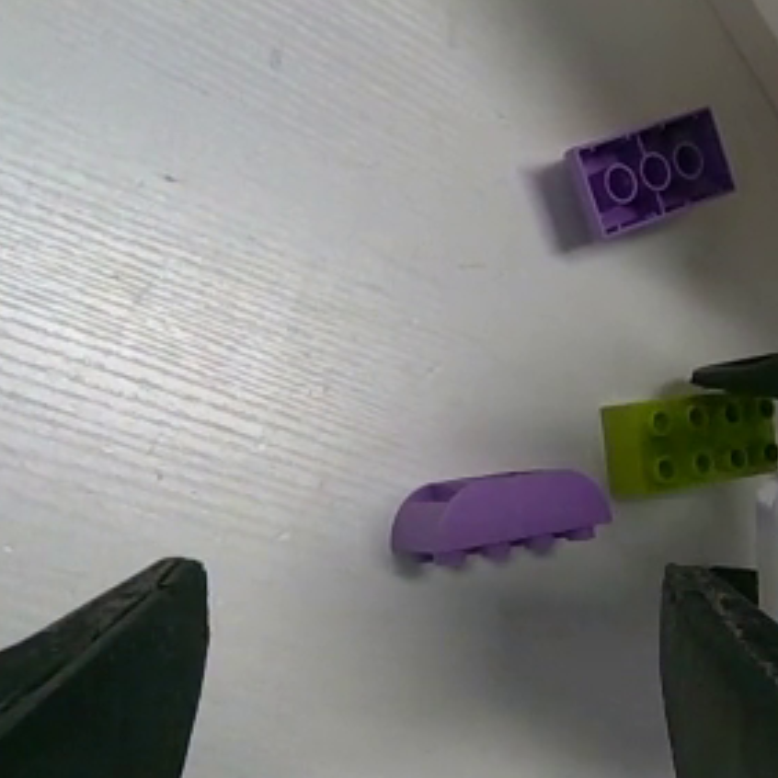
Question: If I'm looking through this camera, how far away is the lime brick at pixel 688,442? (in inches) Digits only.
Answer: 15

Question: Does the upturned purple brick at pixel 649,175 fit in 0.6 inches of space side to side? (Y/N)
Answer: N

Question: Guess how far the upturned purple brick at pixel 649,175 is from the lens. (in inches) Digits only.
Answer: 15

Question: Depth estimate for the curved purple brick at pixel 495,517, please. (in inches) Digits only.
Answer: 13

